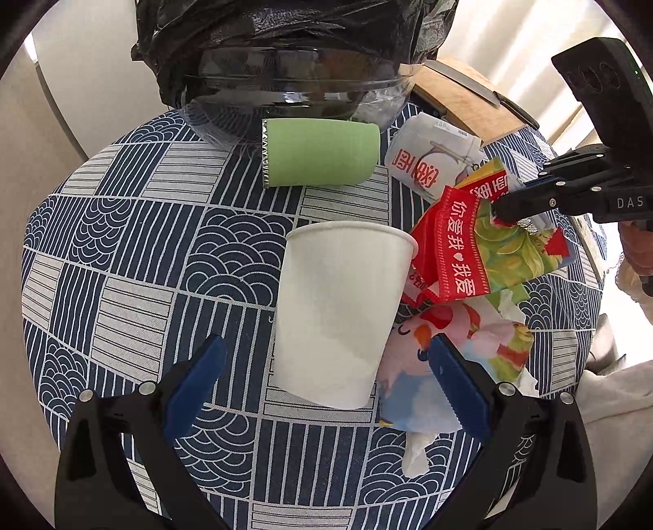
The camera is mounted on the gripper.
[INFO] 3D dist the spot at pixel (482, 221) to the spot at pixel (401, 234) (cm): 6.3
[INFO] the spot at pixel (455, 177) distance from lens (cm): 16.3
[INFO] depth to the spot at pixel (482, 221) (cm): 12.9
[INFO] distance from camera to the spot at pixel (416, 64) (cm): 12.8
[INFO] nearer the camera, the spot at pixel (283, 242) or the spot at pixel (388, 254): spot at pixel (388, 254)
